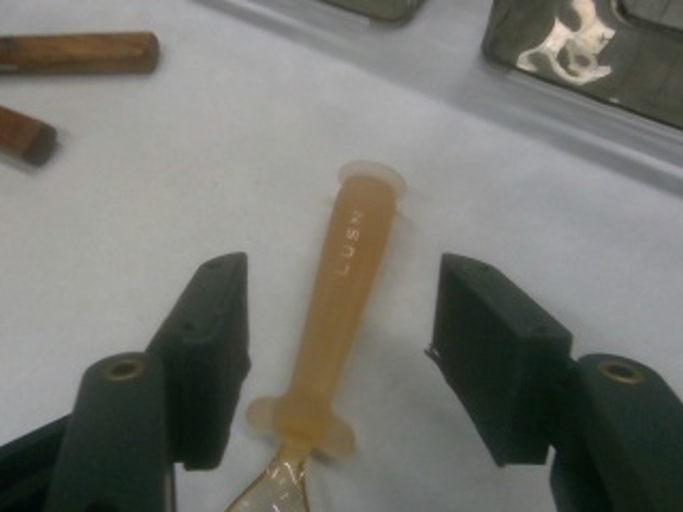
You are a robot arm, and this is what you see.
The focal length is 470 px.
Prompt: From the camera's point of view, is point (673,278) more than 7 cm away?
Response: yes

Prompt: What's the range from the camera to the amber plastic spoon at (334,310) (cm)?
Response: 12.9 cm

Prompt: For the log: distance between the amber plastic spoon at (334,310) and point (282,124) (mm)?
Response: 78 mm

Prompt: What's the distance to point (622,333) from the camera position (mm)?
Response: 132 mm

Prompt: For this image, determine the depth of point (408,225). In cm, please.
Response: 14.9 cm

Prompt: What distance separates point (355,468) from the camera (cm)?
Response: 11.7 cm

